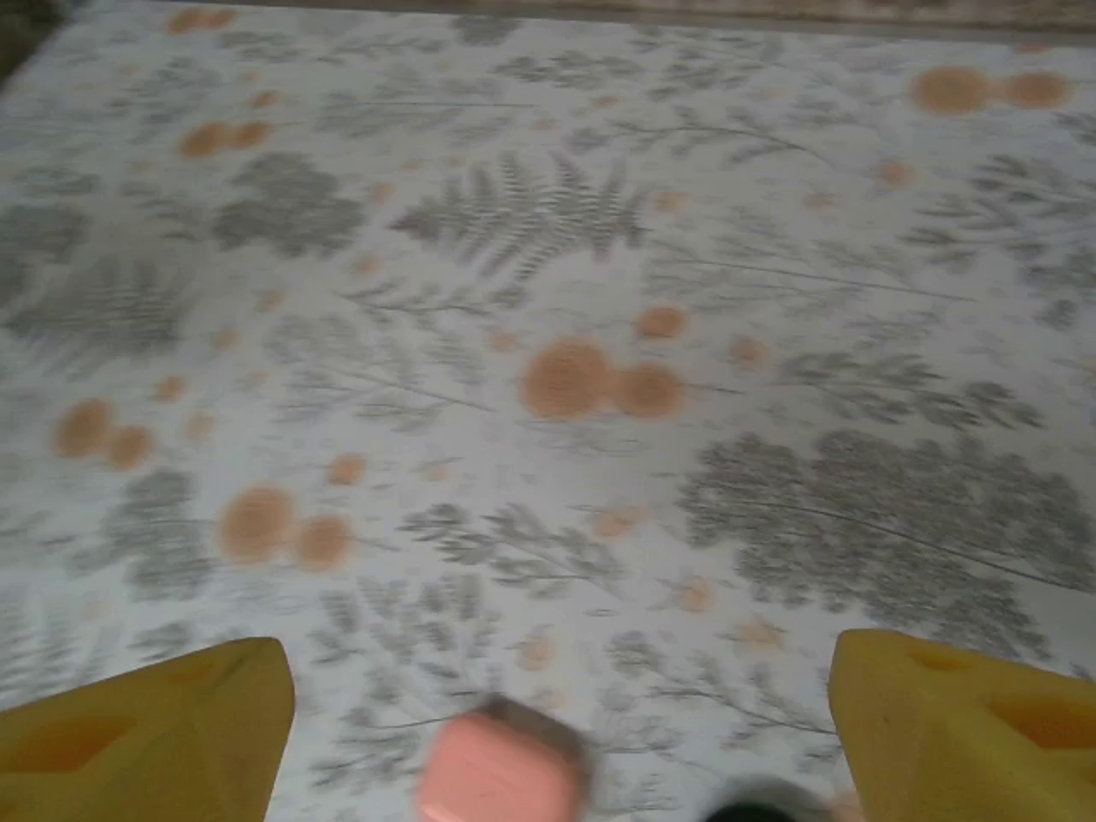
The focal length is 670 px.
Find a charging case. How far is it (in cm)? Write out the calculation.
Location: (497, 768)
Edge pixels: (427, 767), (577, 767)
Span in the image = 577 - 427 = 150 px
Physical span: about 5.7 cm
Distance = focal length * physical span / span in the image = 670 * 5.7 / 150 = 25.5 cm
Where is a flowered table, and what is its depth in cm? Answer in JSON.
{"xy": [565, 223], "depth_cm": 38.2}
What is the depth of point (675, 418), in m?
0.311
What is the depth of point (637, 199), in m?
0.378
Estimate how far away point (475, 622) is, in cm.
28.9
